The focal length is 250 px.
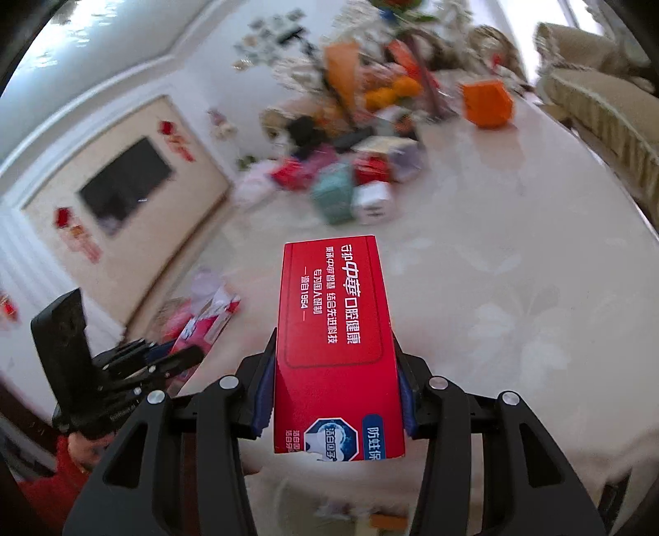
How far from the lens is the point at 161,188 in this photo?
2.519m

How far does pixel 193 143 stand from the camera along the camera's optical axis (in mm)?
2849

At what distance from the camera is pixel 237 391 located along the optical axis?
0.235 feet

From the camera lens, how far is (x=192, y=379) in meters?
0.237

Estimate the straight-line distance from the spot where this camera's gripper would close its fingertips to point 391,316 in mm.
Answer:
66

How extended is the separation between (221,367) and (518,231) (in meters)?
0.307

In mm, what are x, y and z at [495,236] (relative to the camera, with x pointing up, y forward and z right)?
(28, 178, 134)

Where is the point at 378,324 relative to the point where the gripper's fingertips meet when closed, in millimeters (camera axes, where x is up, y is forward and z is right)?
(15, -29, 17)

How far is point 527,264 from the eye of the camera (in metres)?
0.146

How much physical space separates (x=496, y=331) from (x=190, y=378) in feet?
0.988

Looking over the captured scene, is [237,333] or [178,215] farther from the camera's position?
[178,215]

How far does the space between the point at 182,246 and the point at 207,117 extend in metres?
1.870

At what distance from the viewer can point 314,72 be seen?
1607mm

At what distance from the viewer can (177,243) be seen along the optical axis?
2.765m

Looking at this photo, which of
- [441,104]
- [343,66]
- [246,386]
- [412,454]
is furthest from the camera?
[343,66]

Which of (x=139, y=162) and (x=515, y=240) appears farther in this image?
(x=139, y=162)

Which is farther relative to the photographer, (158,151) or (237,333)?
(158,151)

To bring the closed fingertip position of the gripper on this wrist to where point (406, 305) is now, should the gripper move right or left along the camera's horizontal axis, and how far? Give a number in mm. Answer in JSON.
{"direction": "right", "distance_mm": 53}

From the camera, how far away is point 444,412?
0.061 meters

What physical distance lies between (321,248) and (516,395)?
107 mm

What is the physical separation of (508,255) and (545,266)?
33 millimetres

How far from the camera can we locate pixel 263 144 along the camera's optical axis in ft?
10.385

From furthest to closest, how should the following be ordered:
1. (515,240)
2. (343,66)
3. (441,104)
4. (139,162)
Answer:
(139,162) > (343,66) > (441,104) > (515,240)

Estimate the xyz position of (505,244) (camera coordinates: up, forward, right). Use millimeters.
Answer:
(21, 168, 137)

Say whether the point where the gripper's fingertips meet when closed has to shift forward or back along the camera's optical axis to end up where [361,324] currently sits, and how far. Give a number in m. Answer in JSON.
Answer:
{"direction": "back", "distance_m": 0.028}

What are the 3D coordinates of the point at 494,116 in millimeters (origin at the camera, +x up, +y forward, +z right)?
(246, 286, 257)

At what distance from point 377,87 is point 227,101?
3.066 m
